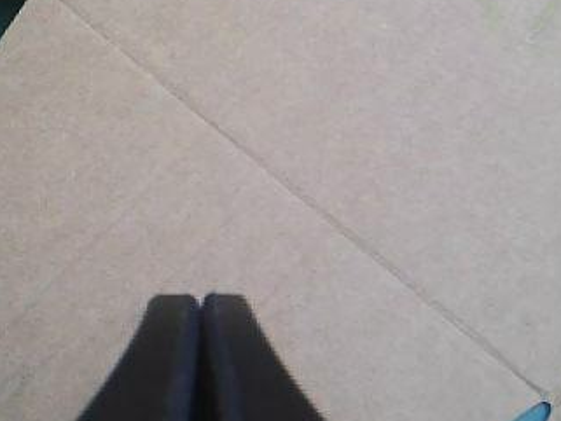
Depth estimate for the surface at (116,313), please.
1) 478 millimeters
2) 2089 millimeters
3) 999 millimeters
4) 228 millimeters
4) 228 millimeters
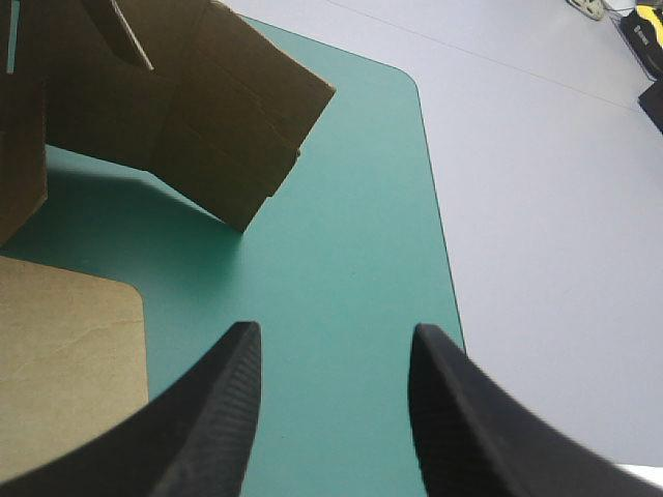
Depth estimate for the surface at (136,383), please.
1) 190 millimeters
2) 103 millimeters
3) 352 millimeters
3) 352 millimeters
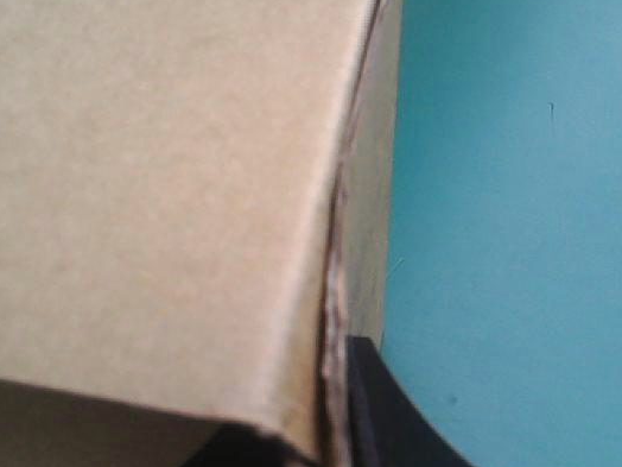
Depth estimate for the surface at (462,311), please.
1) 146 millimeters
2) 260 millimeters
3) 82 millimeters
2) 260 millimeters
